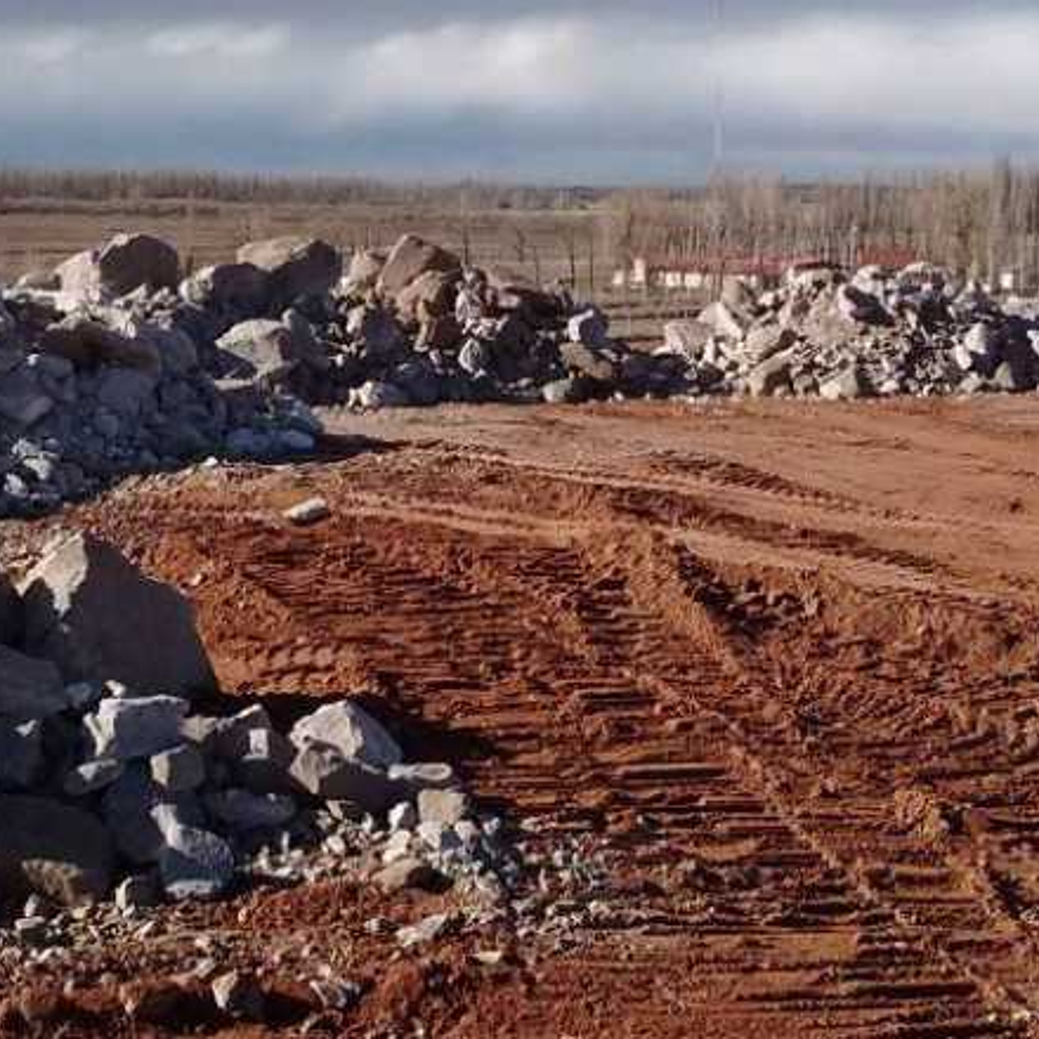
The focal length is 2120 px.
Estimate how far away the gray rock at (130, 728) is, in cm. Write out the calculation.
Opposite edges: (86, 726), (186, 722)
Actual span ≈ 33.8 cm
Apparent span = sqrt((186 - 86)^2 + (726 - 722)^2) = 100 px
Depth = focal length * actual span / apparent span = 2120 * 33.8 / 100 = 716.6 cm
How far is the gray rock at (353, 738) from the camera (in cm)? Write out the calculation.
Opposite edges: (293, 724), (403, 753)
Actual span ≈ 40.4 cm
Apparent span = sqrt((403 - 293)^2 + (753 - 724)^2) = 114 px
Depth = focal length * actual span / apparent span = 2120 * 40.4 / 114 = 751.3 cm
